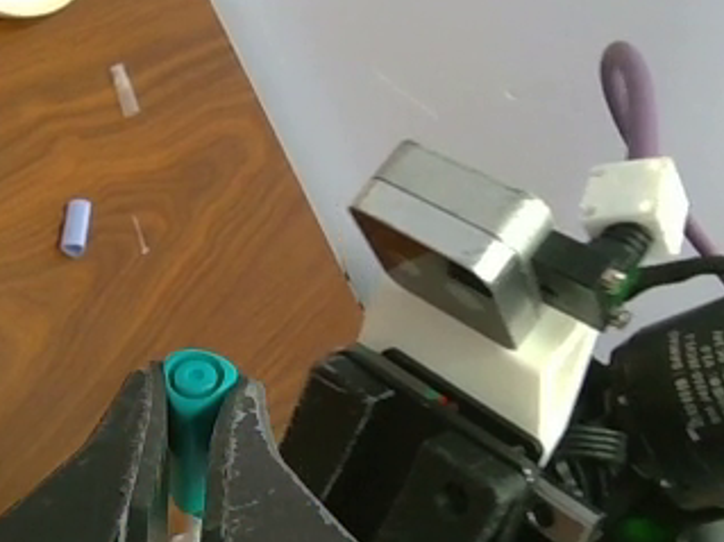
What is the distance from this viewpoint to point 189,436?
5.05 inches

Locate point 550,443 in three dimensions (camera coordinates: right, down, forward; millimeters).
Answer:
(45, 42, 222)

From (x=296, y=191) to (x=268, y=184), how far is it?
0.041 metres

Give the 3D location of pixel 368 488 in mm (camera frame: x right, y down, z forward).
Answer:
(1, 56, 230)

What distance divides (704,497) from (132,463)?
0.718 feet

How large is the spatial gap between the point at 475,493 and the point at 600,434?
0.089m

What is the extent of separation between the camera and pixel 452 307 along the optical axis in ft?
0.733

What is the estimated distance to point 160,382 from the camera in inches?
5.23

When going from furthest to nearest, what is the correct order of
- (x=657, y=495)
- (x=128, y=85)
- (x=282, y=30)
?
1. (x=282, y=30)
2. (x=128, y=85)
3. (x=657, y=495)

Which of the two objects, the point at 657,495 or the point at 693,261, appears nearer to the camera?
the point at 693,261

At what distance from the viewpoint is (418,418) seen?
222 mm

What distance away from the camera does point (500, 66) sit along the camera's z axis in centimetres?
70.6

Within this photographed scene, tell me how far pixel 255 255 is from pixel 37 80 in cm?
21.2

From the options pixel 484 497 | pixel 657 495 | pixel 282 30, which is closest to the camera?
pixel 484 497

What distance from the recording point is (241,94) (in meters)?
0.691

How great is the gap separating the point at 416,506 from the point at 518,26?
0.548 metres

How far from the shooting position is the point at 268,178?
687 millimetres

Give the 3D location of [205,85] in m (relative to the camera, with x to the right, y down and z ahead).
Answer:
(-0.116, -0.138, 0.642)

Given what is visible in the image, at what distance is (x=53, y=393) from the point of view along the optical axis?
1.378ft

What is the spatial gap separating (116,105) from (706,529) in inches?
15.63

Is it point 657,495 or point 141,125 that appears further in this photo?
point 141,125

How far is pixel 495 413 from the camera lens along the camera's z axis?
22.5cm

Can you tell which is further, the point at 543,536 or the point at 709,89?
the point at 709,89
